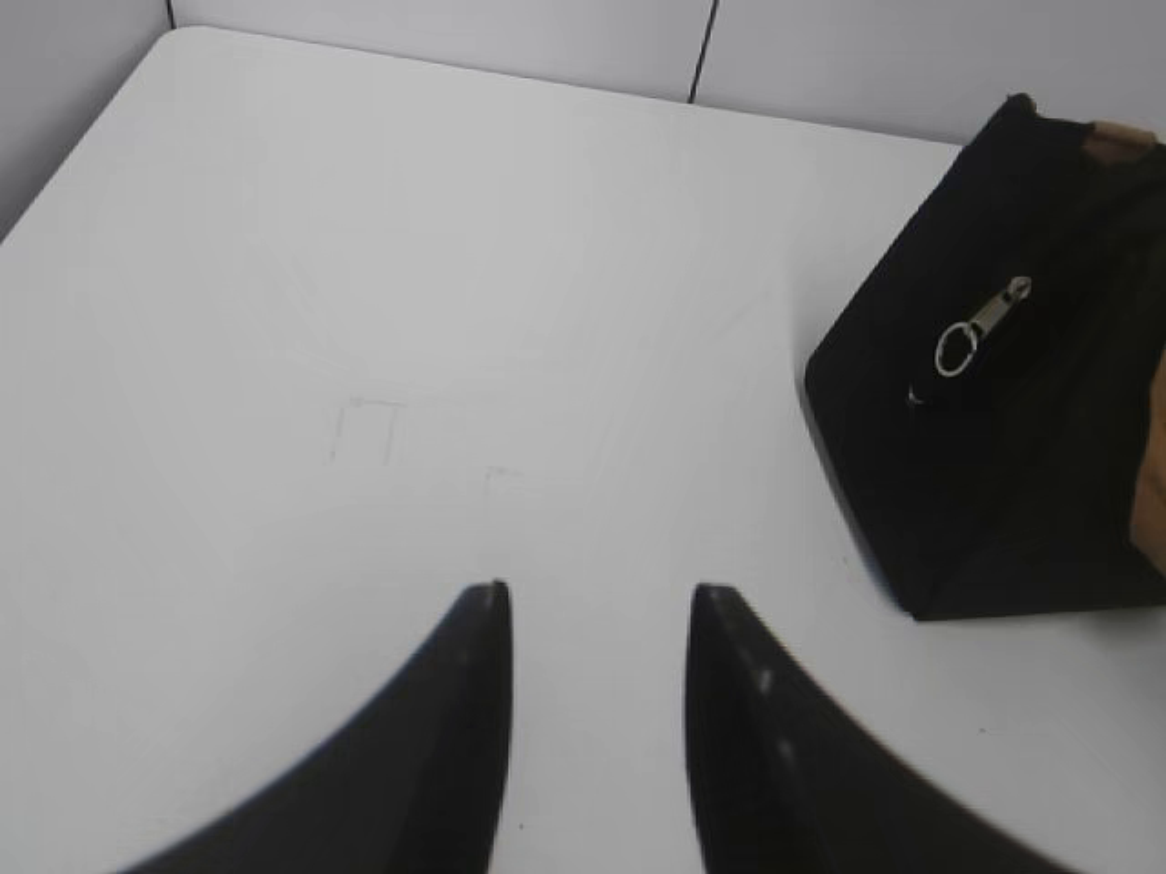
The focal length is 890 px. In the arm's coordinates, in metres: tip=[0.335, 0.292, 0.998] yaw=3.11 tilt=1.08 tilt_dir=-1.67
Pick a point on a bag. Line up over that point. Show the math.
Bag: at (1001, 492)
Going straight down, the gripper lands: below the image
Error right in the image ≈ 0.185 m
Error up in the image ≈ 0.162 m
Image right, in the arm's axes = (cos(yaw), sin(yaw)) = (cos(3.11), sin(3.11)) = (-1.000, 0.032)
Image up, in the arm's axes = (-sin(yaw), cos(yaw)) = (-0.032, -1.000)
Move = error right × image right + error up × image up = 0.185 × (-1.000, 0.032) + 0.162 × (-0.032, -1.000) = (-0.190, -0.156) m
Goal = tip + move = (0.335, 0.292) + (-0.190, -0.156) = (0.145, 0.136) m
Distance to move = √((-0.190)² + (-0.156)²) = 0.246 m
Lined up already (within 0.02 m)? 0.246 ≥ 0.02, so no
